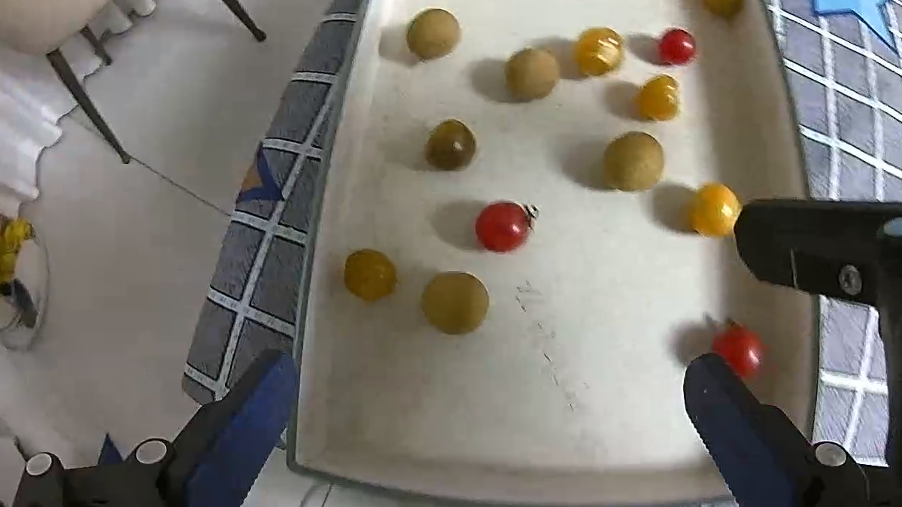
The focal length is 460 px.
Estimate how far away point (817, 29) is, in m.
0.230
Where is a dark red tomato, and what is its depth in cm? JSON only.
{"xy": [678, 47], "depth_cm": 20.9}
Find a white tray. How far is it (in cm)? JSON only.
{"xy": [552, 407], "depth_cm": 18.0}
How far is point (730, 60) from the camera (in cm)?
22.2
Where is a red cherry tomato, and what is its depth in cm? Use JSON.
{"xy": [502, 226], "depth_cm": 18.5}
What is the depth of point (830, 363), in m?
0.178
